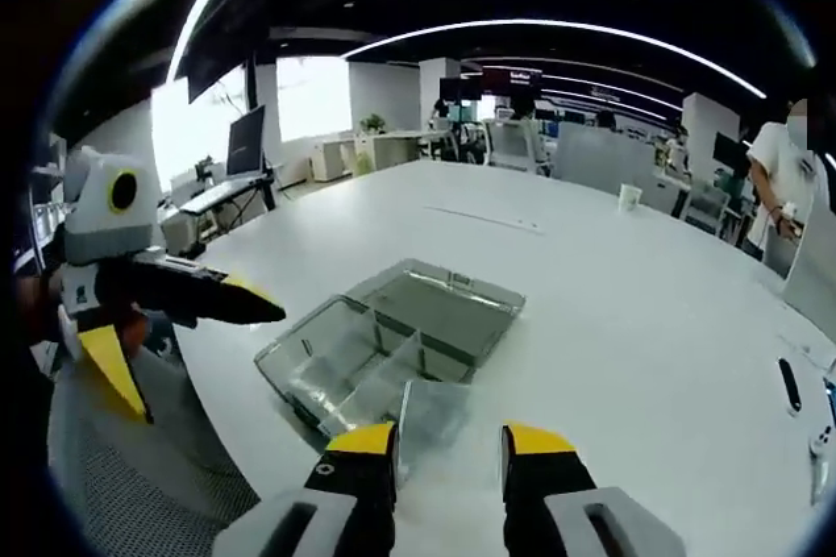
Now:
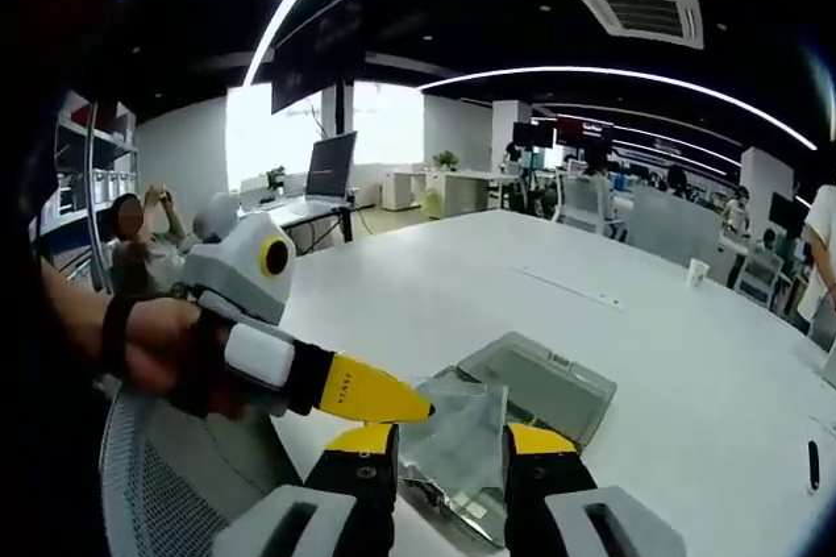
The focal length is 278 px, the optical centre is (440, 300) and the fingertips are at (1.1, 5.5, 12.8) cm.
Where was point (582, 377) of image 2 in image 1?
[484, 293]
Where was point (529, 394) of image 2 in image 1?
[425, 315]
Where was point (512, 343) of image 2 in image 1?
[409, 268]
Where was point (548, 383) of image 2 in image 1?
[446, 303]
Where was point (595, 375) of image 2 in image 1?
[500, 290]
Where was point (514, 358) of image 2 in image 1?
[410, 284]
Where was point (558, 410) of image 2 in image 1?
[457, 328]
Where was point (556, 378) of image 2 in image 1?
[455, 297]
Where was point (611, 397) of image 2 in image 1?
[518, 310]
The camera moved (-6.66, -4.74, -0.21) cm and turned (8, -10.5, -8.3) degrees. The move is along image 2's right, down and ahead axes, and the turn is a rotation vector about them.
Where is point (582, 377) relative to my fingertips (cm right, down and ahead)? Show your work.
Same point in image 1: (484, 293)
Lens distortion: too large to triangulate
Depth: about 29.7 cm
Right of the camera: about 17.2 cm
Down from the camera: about 9.4 cm
Offset = (right, down, depth) - fingertips = (17.2, 9.4, 29.7) - (1.1, 5.5, 12.8) = (16.1, 3.9, 16.9) cm
Between the fingers? no
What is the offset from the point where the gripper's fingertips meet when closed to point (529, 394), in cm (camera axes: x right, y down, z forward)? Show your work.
Same point in image 1: (425, 315)
Lens distortion: too large to triangulate
Depth: about 27.9 cm
Right of the camera: about 9.7 cm
Down from the camera: about 10.3 cm
Offset = (right, down, depth) - fingertips = (9.7, 10.3, 27.9) - (1.1, 5.5, 12.8) = (8.6, 4.8, 15.1) cm
Between the fingers? no
